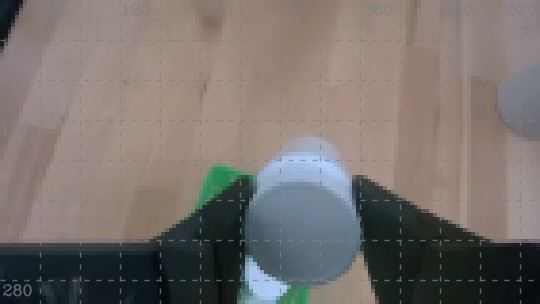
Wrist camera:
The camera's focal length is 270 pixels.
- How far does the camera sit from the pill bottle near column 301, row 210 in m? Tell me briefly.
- I'd estimate 0.080 m.
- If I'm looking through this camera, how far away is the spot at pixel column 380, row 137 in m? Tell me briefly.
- Looks like 0.332 m.
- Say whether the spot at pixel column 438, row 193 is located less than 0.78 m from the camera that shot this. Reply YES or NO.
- YES
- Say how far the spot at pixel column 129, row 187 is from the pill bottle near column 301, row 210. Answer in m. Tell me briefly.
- Around 0.267 m, point to point.
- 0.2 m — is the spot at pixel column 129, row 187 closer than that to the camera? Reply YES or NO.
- NO
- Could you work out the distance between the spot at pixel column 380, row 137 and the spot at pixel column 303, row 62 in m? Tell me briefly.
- ~0.134 m
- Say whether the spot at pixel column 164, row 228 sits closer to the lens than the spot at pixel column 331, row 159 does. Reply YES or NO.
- NO
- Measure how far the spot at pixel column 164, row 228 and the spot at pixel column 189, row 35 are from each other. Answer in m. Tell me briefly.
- About 0.231 m, straight-line.
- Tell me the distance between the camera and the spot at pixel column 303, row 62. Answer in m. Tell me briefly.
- Close to 0.344 m.
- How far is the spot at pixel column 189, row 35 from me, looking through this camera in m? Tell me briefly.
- It's roughly 0.338 m from the lens.
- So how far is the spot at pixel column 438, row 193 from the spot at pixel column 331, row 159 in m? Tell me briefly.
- That's roughly 0.282 m.
